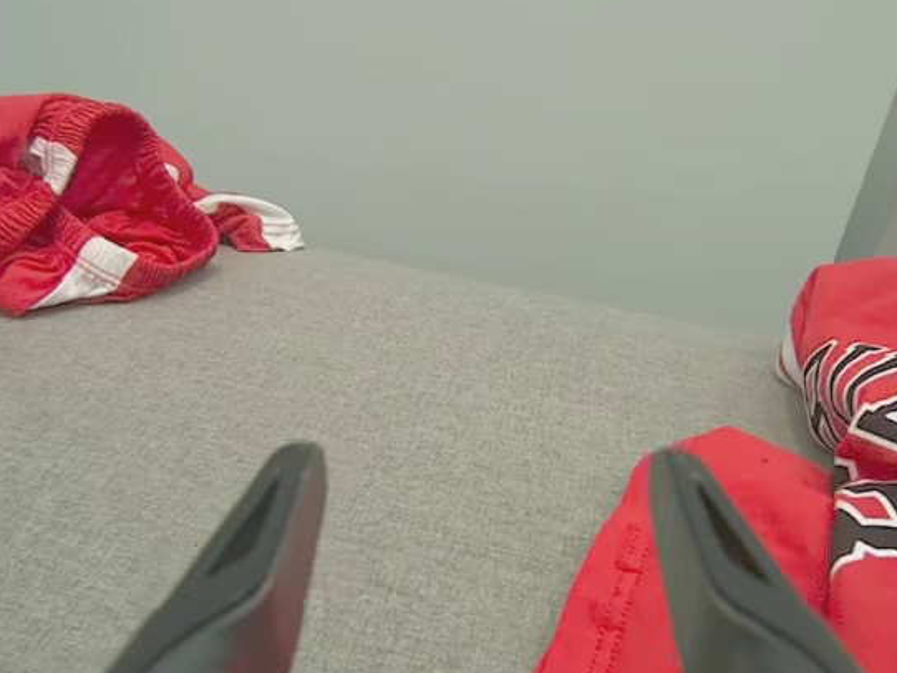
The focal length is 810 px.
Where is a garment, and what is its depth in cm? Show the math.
Location: (45, 208)
Edges: (61, 95), (88, 299)
Apparent size = sqrt((88 - 61)^2 + (299 - 95)^2) = 206 px
Real size: about 10.3 cm
Distance = focal length * real size / apparent size = 810 * 10.3 / 206 = 40.5 cm
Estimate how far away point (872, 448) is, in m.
0.262
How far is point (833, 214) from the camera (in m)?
0.681
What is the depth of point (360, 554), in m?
0.258
